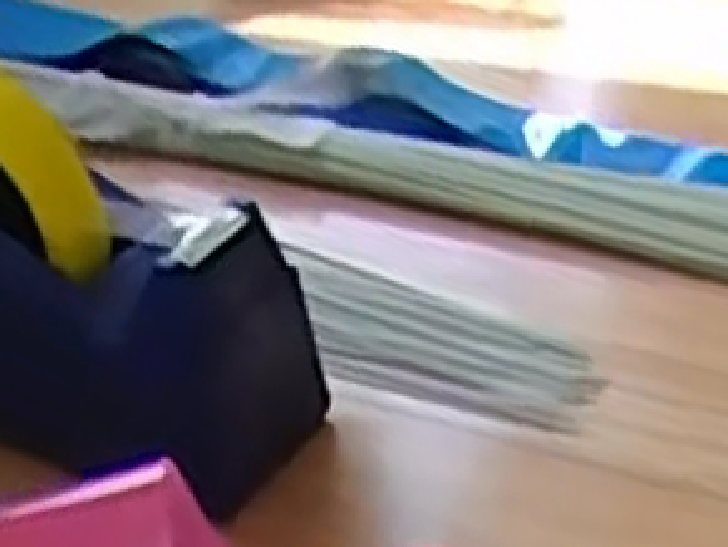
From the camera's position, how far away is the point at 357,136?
2.588ft

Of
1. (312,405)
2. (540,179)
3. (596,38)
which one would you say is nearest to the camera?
(312,405)

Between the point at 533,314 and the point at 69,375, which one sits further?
the point at 533,314

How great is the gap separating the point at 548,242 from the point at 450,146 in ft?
0.24

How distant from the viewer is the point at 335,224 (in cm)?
76.3

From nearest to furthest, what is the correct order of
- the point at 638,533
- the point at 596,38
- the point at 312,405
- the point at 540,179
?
the point at 638,533, the point at 312,405, the point at 540,179, the point at 596,38

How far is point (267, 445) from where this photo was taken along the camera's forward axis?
629mm

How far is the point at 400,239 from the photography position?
74.8 centimetres

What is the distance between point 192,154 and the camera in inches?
31.76

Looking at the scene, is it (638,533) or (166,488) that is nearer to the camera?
(166,488)

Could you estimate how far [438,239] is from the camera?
747mm

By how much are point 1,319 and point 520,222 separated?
0.706 feet

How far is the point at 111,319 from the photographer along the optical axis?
0.60 metres

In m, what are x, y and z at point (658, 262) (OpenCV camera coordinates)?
(0.114, -0.005, 0.707)

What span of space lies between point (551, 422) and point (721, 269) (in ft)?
0.34

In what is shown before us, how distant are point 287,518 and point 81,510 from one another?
109 mm

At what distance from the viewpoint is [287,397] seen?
63.9cm

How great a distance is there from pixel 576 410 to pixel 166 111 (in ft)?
0.86

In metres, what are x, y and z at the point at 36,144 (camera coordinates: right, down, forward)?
(-0.105, -0.041, 0.610)

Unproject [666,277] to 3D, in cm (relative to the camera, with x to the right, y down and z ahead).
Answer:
(11.6, 0.1, 70.1)

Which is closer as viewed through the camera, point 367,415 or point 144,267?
point 144,267

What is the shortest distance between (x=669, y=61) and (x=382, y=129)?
0.25 metres

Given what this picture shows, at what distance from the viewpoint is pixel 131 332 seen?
1.940ft
